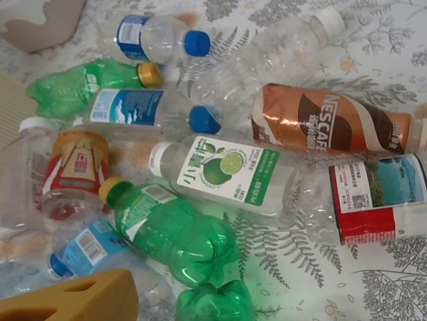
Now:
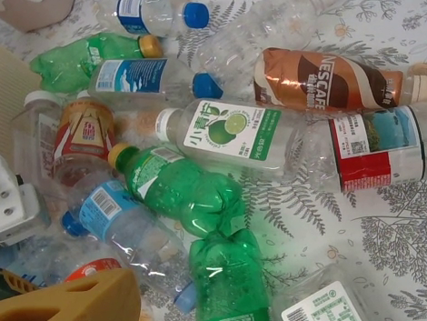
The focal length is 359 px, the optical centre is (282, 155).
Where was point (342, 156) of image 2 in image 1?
[343, 211]
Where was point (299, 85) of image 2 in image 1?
[299, 125]
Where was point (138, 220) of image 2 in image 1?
[124, 264]
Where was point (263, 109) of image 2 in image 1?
[260, 149]
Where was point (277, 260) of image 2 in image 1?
[271, 313]
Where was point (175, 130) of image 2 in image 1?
[170, 165]
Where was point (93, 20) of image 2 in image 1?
[94, 43]
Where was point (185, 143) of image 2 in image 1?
[179, 181]
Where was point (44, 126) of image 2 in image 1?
[37, 155]
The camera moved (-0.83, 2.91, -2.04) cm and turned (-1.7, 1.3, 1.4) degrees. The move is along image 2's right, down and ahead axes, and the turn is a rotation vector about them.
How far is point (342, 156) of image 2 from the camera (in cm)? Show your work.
In image 1: (343, 211)
Lens distortion: small
With the camera's turn undone = (343, 211) rotated by (1.7, -1.3, -1.4) degrees = (336, 199)
Parallax in y = 199 - 156 = 43 px
Pixels from centre = 199 - 155 = 44 px
Depth = (focal length · move down - pixels from centre · move ahead) / parallax = (359 · 2.91 - 44 · (-2.04)) / 43 = (1044.69 - (-89.76)) / 43 = 1134.45 / 43 = 26.4 cm
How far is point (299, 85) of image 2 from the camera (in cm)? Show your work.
In image 1: (299, 125)
Lens distortion: small
With the camera's turn undone = (299, 125) rotated by (1.7, -1.3, -1.4) degrees = (290, 114)
Parallax in y = 114 - 85 = 29 px
Pixels from centre = 114 - 155 = -41 px
Depth = (focal length · move down - pixels from centre · move ahead) / parallax = (359 · 2.91 - (-41) · (-2.04)) / 29 = (1044.69 - 83.64) / 29 = 961.05 / 29 = 33.1 cm
